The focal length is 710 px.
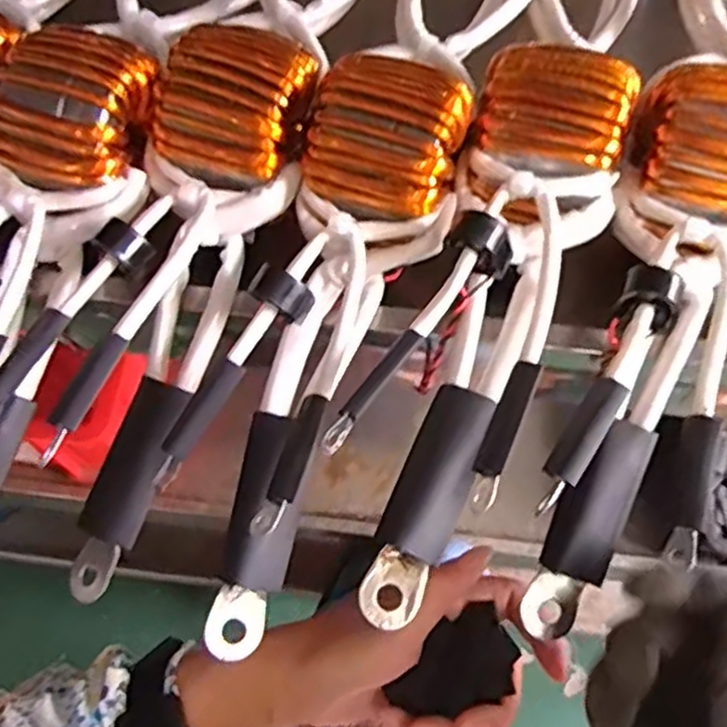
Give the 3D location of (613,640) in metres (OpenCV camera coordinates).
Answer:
(0.092, 0.102, 0.260)

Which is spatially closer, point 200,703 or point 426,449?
point 426,449

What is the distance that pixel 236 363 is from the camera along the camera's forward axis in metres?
0.28

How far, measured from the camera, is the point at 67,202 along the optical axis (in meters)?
0.30

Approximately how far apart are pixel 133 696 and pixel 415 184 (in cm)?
27.4

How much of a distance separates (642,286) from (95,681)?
0.31 m

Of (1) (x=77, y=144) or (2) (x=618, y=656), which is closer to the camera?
(2) (x=618, y=656)

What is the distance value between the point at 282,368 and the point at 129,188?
4.06 inches

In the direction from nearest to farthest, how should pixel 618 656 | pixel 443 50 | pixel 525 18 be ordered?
pixel 618 656 < pixel 443 50 < pixel 525 18

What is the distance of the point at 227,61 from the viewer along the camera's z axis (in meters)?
0.29

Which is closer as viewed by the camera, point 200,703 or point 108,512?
point 108,512

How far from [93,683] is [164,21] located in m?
0.32

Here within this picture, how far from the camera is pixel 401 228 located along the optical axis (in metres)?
0.29

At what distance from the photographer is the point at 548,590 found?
0.978 ft

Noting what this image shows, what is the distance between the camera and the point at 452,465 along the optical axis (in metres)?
0.28

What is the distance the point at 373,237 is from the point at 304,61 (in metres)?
0.09

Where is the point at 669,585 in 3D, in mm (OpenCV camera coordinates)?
(111, 80, 256)

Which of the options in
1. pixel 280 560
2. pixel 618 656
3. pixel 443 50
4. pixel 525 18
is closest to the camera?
pixel 618 656

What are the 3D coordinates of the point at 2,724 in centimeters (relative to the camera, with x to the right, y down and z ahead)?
(-17.3, 17.3, 33.8)

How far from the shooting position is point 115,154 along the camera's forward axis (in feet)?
0.97

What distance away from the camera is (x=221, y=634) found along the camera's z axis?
0.28 meters

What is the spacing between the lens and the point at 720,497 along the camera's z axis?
690 millimetres

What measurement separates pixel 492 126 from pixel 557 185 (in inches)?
1.47
